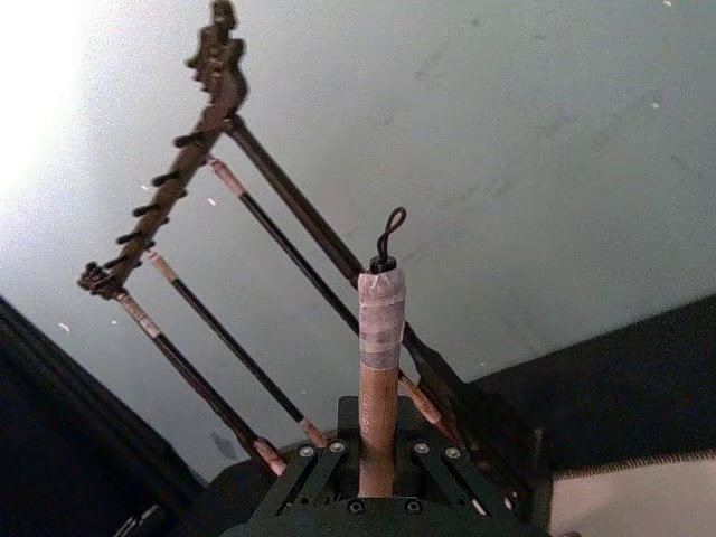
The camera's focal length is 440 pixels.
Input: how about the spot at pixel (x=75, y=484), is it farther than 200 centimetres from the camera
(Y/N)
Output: N
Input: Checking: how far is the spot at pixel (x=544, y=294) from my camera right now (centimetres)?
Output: 42 centimetres
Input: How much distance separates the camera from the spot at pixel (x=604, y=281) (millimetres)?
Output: 389 millimetres
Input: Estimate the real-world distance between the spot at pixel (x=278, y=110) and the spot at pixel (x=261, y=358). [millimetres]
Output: 387 millimetres
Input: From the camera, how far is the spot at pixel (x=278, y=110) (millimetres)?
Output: 445 millimetres
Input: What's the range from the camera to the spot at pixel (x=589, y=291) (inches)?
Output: 16 inches
